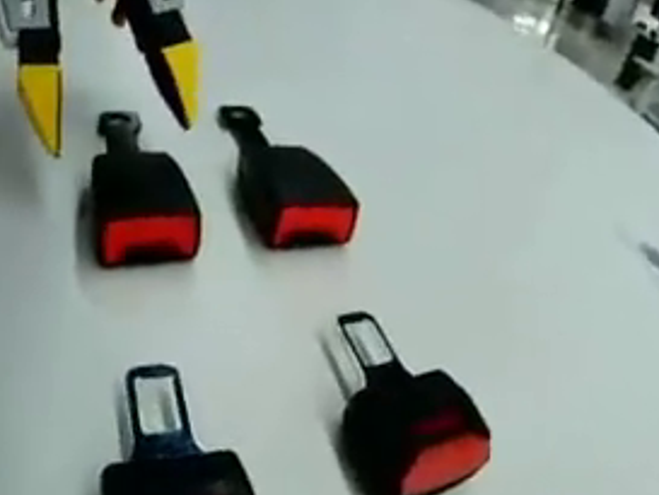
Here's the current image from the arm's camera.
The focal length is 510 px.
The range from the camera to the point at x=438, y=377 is 8.0in.
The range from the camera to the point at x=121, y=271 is 9.0in.
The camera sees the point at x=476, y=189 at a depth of 15.6in.
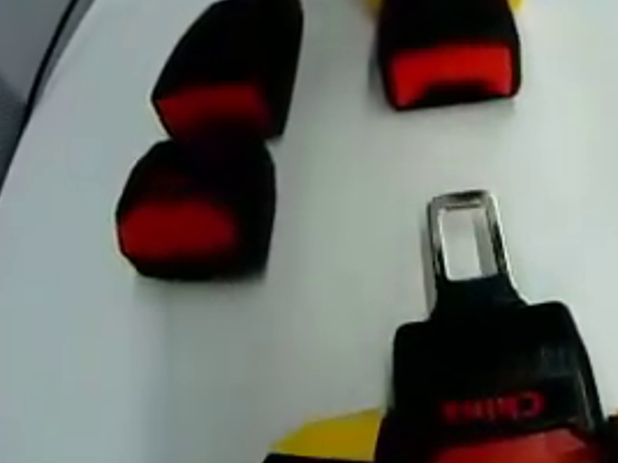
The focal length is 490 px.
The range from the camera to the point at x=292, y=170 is 7.3in.
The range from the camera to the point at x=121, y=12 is 11.3in.
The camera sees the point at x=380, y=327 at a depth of 5.8in.
